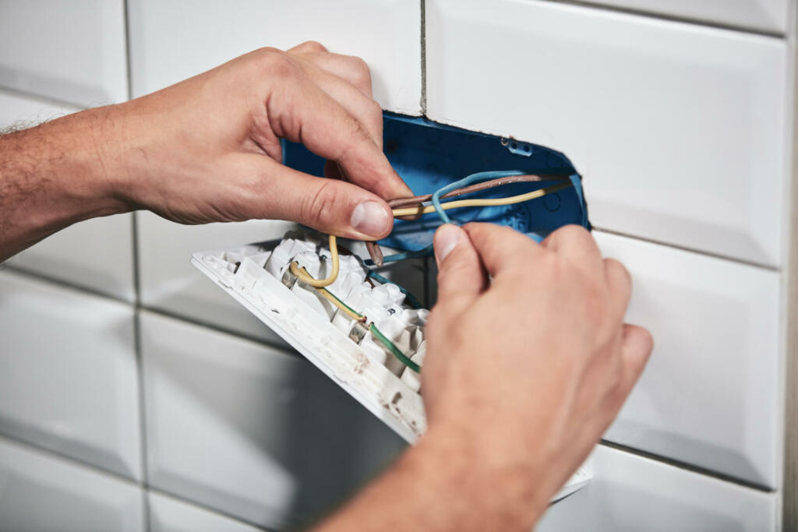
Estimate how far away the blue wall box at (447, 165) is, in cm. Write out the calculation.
Opposite edges: (282, 142), (589, 226)
Actual size ≈ 14.5 cm
Size in the image = √((589 − 282)² + (226 − 142)²) = 318 px
Focal length ≈ 2130 px
Depth = focal length × actual size / size in the image = 2130 × 14.5 / 318 = 97.1 cm
